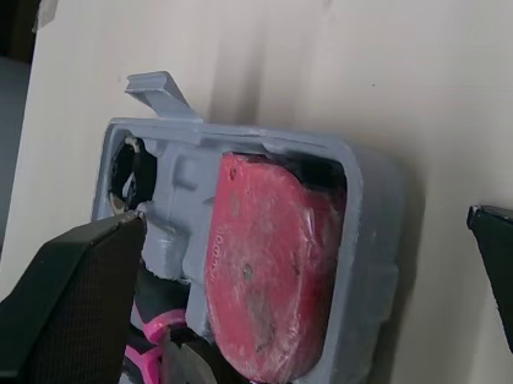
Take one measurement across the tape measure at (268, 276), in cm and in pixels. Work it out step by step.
Real span ≈ 5.4 cm
Opposite edges: (253, 379), (285, 169)
Apparent span = √((285 − 253)² + (379 − 169)²) = 212 px
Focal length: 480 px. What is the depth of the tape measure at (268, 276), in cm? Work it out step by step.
Depth = focal length × real span / apparent span = 480 × 5.4 / 212 = 12.2 cm
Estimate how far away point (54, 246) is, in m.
0.074
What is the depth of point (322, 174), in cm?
12.1
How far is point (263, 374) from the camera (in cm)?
11.7
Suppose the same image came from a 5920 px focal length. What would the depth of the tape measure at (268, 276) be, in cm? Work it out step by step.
Depth = focal length × real span / apparent span = 5920 × 5.4 / 212 = 150.8 cm
